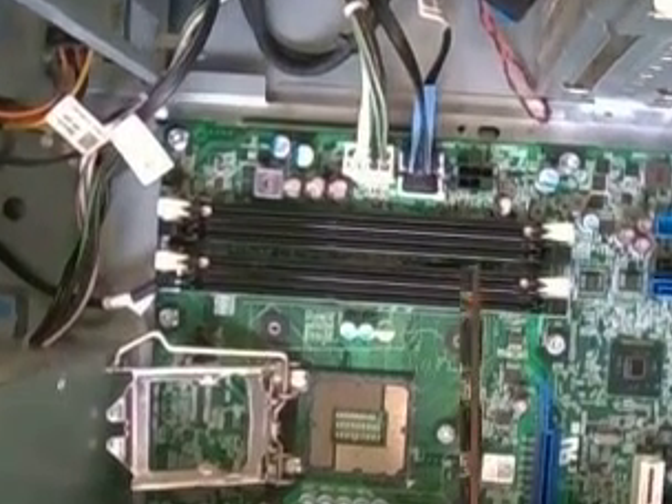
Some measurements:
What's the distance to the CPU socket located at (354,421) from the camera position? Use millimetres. 353 mm
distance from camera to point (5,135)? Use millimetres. 380 mm
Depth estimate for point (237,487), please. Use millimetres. 358 mm
